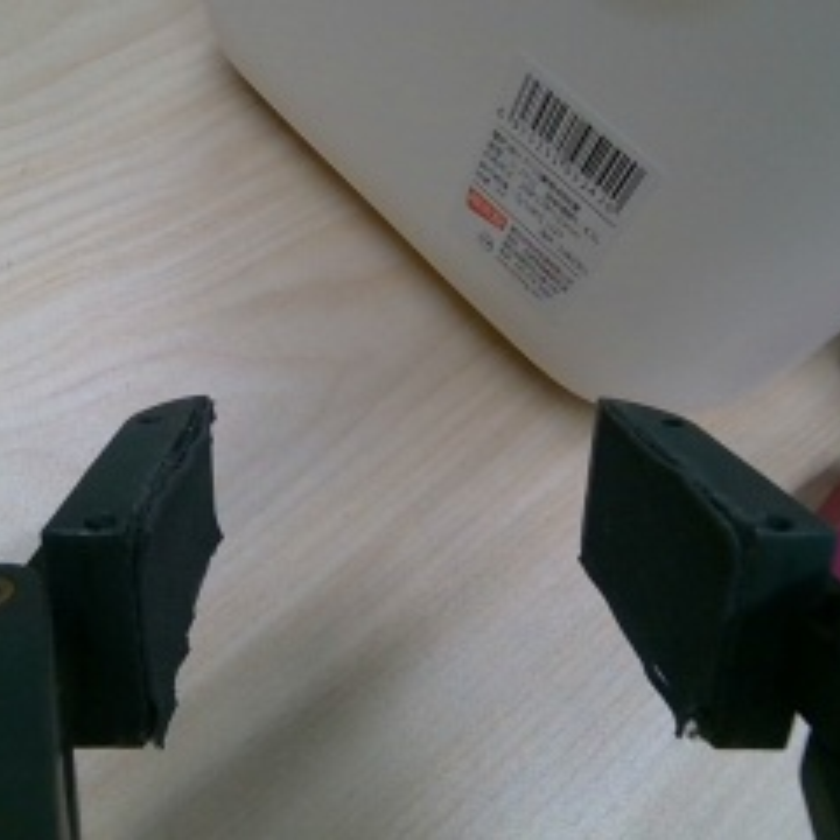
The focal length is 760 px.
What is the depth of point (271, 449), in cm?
15.1
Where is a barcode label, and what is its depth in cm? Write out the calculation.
Position in the image: (572, 141)
Opposite edges: (515, 94), (633, 193)
Apparent span = sqrt((633 - 515)^2 + (193 - 94)^2) = 154 px
Real span ≈ 2.5 cm
Depth = focal length * real span / apparent span = 760 * 2.5 / 154 = 12.3 cm
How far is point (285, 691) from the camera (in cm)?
13.0
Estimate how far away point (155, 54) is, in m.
0.20
